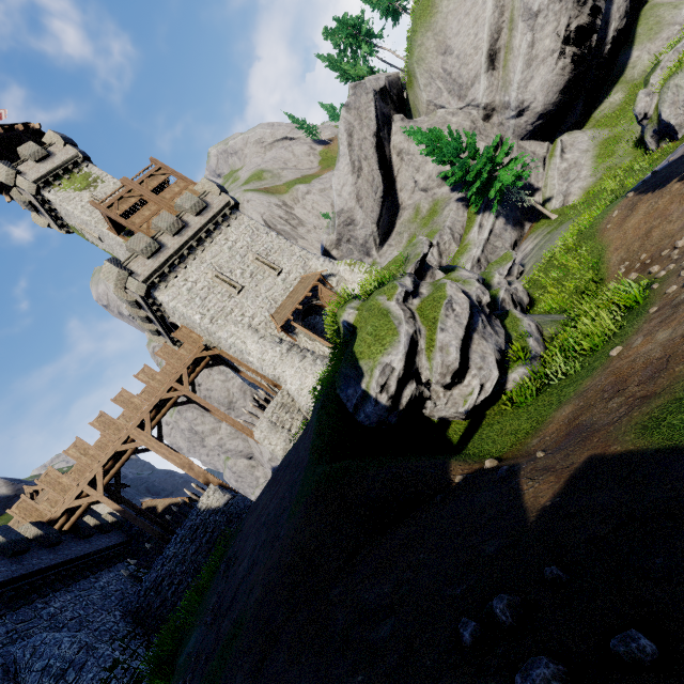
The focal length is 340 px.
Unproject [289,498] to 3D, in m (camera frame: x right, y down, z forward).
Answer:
(-1.67, 4.93, 10.77)

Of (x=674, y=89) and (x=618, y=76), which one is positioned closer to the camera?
(x=674, y=89)

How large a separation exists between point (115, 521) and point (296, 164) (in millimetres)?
59380

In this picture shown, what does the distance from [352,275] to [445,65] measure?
22.4 metres

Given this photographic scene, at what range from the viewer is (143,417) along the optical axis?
23.6m

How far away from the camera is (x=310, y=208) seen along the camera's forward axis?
2125 inches

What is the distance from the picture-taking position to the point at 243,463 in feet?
218

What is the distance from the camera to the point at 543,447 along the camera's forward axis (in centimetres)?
691

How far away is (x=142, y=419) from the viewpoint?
2361 cm

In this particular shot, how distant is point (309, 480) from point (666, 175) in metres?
19.6

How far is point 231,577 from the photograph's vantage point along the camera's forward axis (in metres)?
11.5

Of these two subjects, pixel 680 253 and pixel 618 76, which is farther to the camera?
pixel 618 76

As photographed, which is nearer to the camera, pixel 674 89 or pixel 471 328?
pixel 471 328

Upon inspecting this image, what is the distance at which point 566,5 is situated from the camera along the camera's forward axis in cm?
2580

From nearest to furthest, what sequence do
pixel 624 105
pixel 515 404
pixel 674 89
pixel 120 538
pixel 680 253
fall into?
pixel 515 404
pixel 680 253
pixel 674 89
pixel 120 538
pixel 624 105

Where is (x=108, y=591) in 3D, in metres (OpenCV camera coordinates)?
(-13.54, 14.47, 19.83)

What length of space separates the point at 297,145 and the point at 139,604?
6828 cm

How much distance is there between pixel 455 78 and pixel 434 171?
26.2 feet

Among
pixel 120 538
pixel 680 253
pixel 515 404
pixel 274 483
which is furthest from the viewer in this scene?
pixel 120 538

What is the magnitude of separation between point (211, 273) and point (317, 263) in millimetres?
8114

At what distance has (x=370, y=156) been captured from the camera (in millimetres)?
32875

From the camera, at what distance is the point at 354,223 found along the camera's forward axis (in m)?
34.2

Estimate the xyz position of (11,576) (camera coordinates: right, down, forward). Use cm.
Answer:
(-1473, 1044, 1523)
